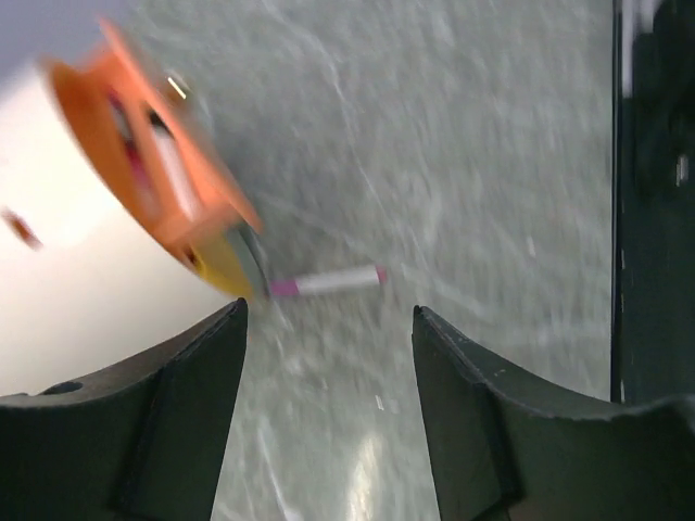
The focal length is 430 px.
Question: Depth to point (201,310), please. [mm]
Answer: 310 mm.

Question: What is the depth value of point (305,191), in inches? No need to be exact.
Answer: 20 in.

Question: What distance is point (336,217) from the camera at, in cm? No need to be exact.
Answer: 48 cm.

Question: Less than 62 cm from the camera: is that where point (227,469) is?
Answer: Yes.

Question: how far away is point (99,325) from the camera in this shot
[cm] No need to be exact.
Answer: 27 cm.

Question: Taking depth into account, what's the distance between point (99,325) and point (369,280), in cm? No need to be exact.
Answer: 25 cm.

